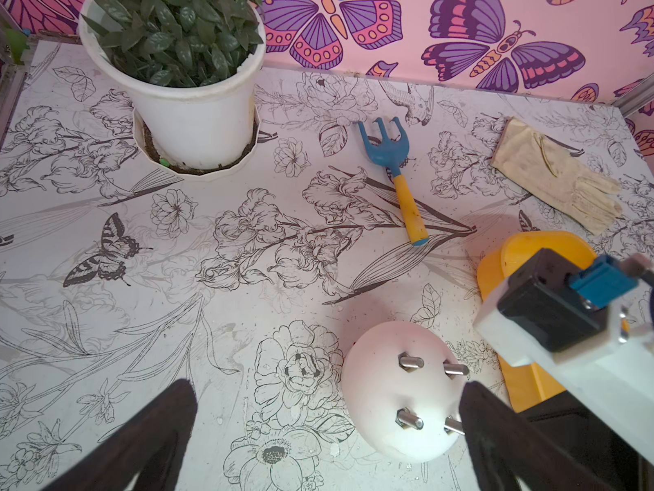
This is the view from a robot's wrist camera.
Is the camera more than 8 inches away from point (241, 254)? yes
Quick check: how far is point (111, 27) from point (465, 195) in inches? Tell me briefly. Looks like 19.3 inches.
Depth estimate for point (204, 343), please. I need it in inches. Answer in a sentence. Its depth is about 12.4 inches.
